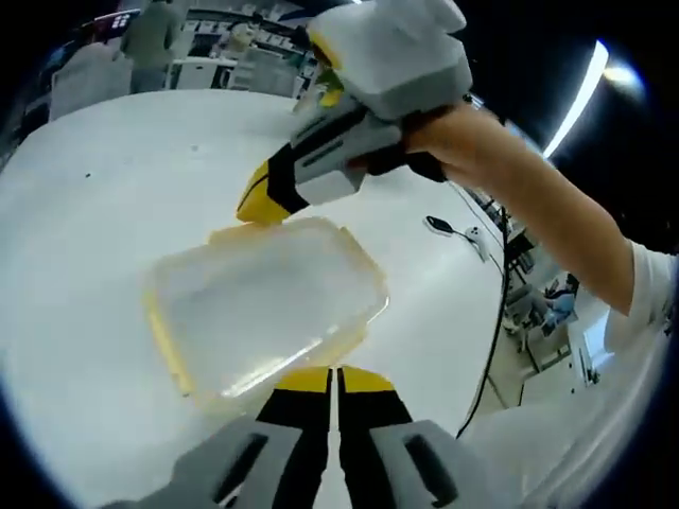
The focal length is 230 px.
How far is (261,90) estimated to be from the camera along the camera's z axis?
1.762 meters

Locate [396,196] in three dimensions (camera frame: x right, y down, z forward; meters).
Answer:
(0.153, -0.168, 0.538)

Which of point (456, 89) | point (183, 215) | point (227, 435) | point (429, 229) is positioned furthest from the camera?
point (429, 229)

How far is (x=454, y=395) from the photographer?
23.5 cm

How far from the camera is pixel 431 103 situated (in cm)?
8.0

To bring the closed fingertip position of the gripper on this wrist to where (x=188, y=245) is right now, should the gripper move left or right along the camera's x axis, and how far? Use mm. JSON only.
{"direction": "left", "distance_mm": 156}

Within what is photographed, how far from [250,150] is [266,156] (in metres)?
0.036

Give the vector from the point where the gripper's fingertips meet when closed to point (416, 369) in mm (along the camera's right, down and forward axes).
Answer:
(100, 79, 114)

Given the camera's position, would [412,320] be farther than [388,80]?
Yes

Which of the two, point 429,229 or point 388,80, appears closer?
point 388,80

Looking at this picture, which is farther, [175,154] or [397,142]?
[175,154]

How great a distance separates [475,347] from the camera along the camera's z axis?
0.317m

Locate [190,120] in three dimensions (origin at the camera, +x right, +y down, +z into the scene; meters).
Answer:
(-0.342, -0.335, 0.362)

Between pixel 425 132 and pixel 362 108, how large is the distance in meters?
0.051

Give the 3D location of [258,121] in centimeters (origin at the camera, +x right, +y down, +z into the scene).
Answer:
(-21.0, -38.3, 49.2)

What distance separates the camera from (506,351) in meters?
1.826

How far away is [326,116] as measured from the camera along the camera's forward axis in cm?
14.0

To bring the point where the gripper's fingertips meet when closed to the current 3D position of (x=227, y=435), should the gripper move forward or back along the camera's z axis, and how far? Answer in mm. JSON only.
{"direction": "back", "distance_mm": 79}

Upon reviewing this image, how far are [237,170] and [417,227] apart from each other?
15.36 inches

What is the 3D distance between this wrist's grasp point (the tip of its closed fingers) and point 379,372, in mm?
123

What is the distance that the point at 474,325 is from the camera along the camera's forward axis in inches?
14.07

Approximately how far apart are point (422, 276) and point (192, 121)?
59.9cm

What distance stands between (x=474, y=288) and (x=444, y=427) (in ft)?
1.128

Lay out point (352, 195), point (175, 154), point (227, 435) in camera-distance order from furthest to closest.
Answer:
point (352, 195) > point (175, 154) > point (227, 435)

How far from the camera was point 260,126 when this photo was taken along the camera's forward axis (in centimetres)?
47.1

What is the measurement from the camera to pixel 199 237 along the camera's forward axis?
0.216m
